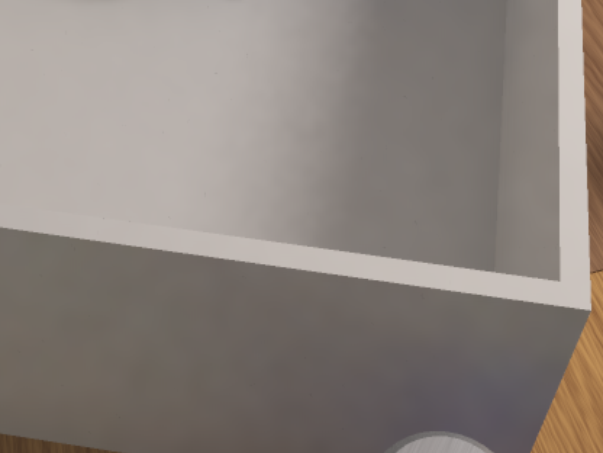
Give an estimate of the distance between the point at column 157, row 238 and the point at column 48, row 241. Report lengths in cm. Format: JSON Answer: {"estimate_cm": 4.0}
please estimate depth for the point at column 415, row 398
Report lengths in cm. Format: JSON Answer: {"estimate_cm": 39.9}
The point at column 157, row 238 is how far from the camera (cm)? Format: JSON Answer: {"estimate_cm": 35.1}
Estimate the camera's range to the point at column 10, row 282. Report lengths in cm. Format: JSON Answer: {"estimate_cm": 38.1}
